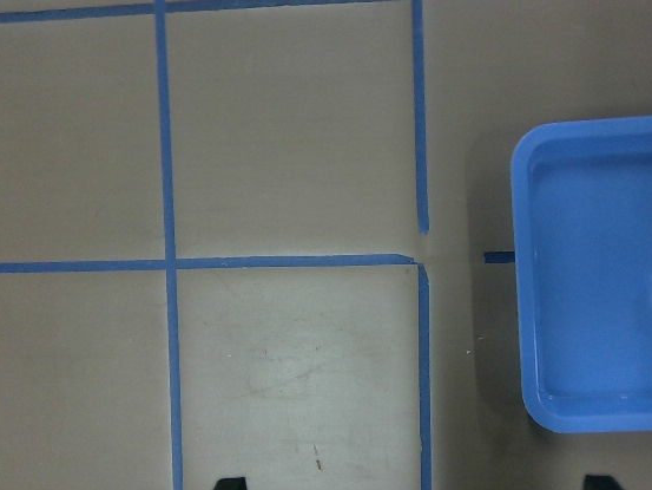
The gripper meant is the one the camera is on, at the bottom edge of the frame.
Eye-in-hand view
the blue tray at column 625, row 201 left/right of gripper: right
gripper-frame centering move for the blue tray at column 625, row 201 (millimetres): right by 210 and up by 95
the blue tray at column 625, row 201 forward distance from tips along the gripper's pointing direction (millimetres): 348
